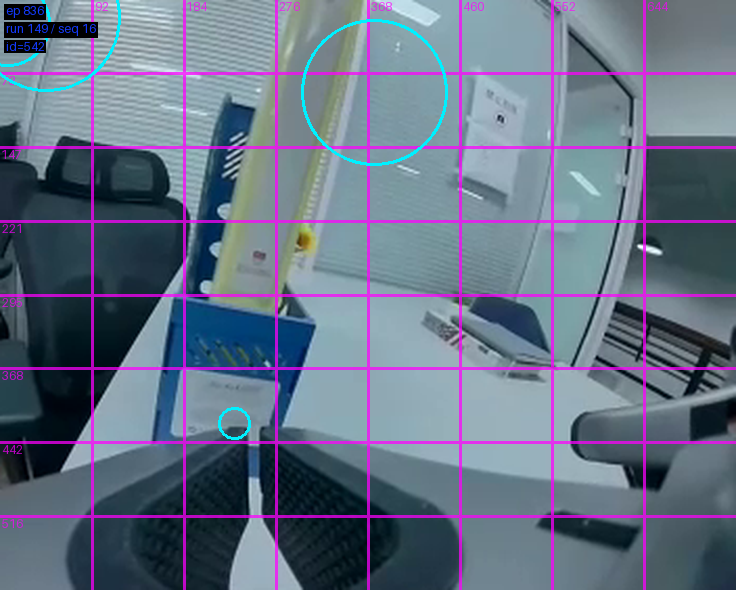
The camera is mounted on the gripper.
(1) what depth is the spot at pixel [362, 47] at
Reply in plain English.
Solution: 100.2 cm, roughly.
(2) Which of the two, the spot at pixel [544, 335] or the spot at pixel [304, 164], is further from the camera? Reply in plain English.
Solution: The spot at pixel [544, 335] is the more distant one.
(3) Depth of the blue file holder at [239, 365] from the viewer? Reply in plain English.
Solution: Close to 17.3 cm.
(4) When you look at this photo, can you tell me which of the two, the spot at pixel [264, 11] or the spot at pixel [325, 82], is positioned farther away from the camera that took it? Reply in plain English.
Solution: The spot at pixel [264, 11] is further away.
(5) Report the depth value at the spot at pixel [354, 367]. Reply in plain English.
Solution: I'd say 45.5 cm.
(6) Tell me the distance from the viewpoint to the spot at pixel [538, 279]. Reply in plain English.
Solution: The camera is 166.9 cm from the spot at pixel [538, 279].
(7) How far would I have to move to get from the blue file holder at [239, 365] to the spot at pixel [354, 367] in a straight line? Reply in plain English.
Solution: I get 29.3 cm.
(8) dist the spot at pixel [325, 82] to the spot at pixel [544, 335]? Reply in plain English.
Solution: 149.1 cm
